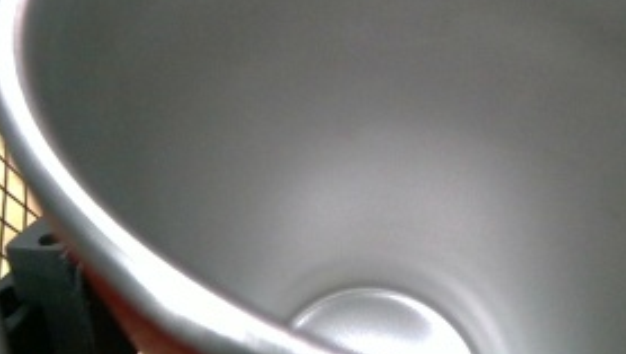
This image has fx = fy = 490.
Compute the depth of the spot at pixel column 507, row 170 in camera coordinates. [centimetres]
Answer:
13.6
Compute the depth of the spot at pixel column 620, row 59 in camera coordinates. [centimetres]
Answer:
9.4
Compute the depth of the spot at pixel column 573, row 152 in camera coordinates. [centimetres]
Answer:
11.4
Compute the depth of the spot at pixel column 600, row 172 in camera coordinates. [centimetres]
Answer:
10.8
